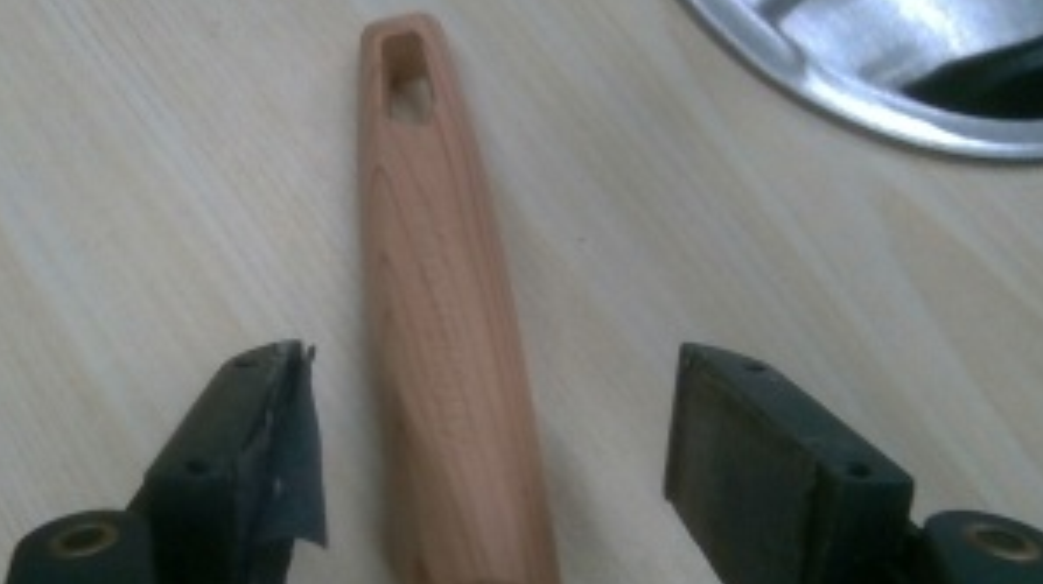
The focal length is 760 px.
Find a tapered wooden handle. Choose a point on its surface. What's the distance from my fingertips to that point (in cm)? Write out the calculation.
Where the fingertips would meet: pixel (479, 390), depth ≈ 11.2 cm
Tapered wooden handle: pixel (449, 400), depth ≈ 11.4 cm
Forward = object depth − fingertip depth = 11.4 − 11.2 = 0.2 cm
Right of the fingertips ≈ -0.4 cm
Down from the fingertips ≈ 0.2 cm
Straight-line distance = √(forward² + right² + down²) = √(0.2² + (-0.4)² + 0.2²) = 0.5 cm
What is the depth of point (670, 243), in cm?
14.6
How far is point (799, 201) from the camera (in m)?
0.152
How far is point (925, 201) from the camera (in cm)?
15.4
